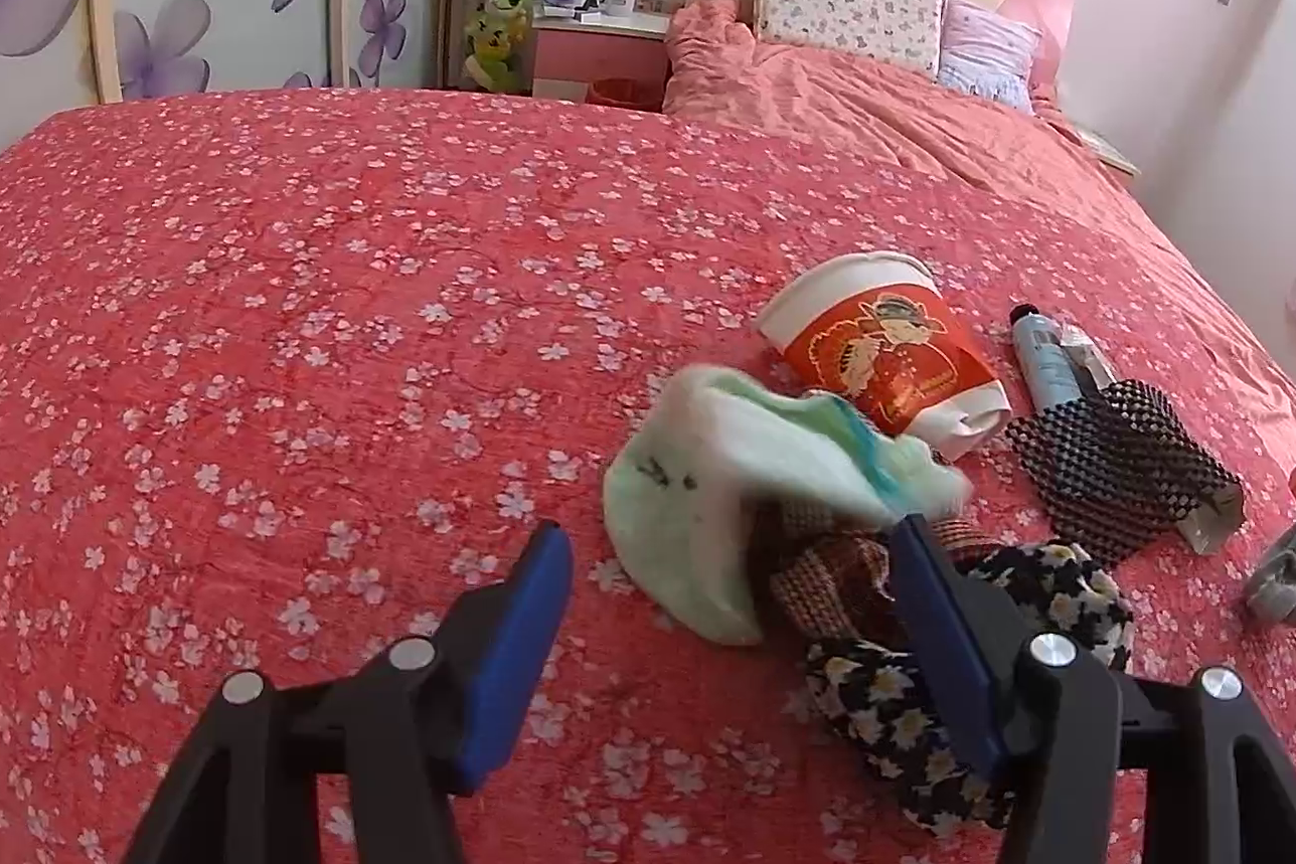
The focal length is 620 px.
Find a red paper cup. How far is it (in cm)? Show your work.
Pixel: (879, 360)
Edge pixels: (814, 266), (968, 450)
Apparent span = sqrt((968 - 814)^2 + (450 - 266)^2) = 240 px
True span: about 9.1 cm
Distance = focal length * true span / apparent span = 620 * 9.1 / 240 = 23.5 cm
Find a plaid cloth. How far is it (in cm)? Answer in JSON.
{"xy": [829, 581], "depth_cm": 15.2}
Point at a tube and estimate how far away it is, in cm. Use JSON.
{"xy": [1040, 370], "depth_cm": 27.2}
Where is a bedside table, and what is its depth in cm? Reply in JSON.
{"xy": [598, 48], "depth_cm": 165.7}
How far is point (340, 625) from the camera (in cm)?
13.5
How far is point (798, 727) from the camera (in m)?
0.15
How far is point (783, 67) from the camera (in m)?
1.49
